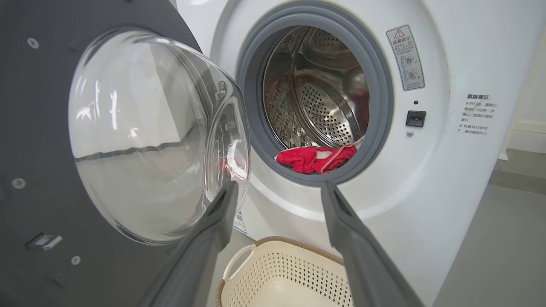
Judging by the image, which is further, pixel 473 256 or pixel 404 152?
pixel 473 256

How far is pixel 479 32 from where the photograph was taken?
19.7 centimetres

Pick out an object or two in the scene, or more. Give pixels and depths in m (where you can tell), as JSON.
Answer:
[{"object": "grey rubber gasket", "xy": [251, 106]}, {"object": "perforated steel drum", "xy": [324, 106], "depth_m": 0.744}]

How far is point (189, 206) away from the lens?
291mm

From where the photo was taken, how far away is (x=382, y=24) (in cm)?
25.9

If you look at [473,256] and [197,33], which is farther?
[473,256]

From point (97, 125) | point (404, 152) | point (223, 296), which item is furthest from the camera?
point (223, 296)

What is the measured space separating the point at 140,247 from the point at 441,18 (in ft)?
1.364

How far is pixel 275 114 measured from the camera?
724 mm

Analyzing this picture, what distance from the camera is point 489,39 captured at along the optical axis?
7.66 inches

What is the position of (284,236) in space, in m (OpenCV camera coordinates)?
(0.036, 0.185, 0.578)

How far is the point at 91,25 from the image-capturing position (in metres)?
0.184

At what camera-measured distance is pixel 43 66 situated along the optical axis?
14.8 centimetres

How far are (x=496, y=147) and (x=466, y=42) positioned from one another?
122 mm

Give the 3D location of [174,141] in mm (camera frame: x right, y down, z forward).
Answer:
(-124, -37, 266)

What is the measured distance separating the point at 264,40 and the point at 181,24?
0.142 meters

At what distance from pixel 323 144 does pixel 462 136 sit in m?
0.558

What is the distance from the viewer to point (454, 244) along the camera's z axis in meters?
0.300
